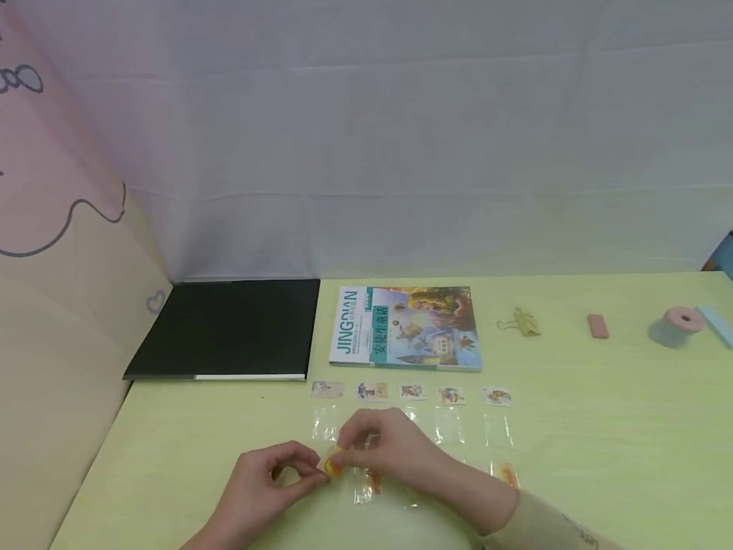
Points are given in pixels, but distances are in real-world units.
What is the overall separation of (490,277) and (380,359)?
10.03 inches

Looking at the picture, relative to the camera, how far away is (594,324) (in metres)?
0.598

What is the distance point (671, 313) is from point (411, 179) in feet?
1.403

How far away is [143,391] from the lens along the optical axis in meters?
0.571

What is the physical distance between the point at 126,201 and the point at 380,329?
511 mm

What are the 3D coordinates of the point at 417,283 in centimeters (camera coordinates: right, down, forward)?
(9.3, 1.7, 67.1)

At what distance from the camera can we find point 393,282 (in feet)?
2.227

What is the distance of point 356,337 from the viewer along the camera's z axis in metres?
0.604

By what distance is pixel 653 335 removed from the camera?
22.82 inches

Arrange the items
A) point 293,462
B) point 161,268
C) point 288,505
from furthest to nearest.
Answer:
point 161,268 → point 293,462 → point 288,505

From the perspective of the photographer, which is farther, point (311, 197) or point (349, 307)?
point (349, 307)

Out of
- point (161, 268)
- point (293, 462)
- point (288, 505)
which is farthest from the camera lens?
point (161, 268)

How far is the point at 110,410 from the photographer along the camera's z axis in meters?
0.537

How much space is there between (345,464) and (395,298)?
31.3cm

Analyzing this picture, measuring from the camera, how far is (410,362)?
56.9 centimetres

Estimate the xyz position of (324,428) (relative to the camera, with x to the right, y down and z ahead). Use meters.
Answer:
(-0.060, 0.241, 0.513)

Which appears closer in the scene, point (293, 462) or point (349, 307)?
point (293, 462)

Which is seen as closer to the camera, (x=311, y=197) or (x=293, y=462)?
(x=293, y=462)

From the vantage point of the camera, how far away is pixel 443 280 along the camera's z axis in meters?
0.663

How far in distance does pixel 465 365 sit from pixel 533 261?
22.5cm

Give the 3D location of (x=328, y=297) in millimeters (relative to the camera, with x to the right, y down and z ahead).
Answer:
(-70, 45, 673)

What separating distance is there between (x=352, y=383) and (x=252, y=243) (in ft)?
1.041

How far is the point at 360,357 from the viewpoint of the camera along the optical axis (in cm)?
57.9
